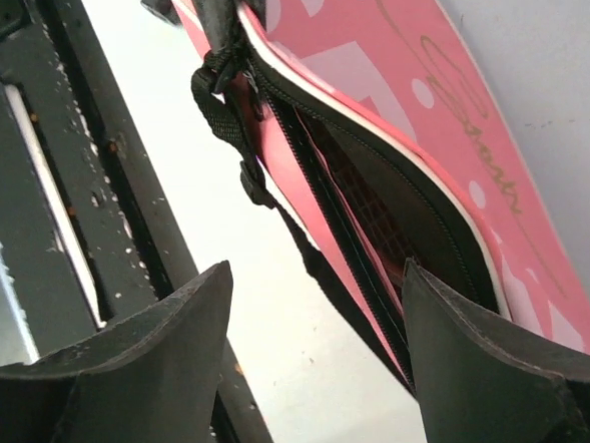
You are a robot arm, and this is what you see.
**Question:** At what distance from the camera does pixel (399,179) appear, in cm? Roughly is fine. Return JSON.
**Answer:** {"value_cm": 15}

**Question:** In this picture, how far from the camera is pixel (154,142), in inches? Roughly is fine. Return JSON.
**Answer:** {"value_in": 15}

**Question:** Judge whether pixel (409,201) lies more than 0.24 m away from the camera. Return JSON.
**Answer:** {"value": false}

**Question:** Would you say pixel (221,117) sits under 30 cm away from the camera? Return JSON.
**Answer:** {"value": true}

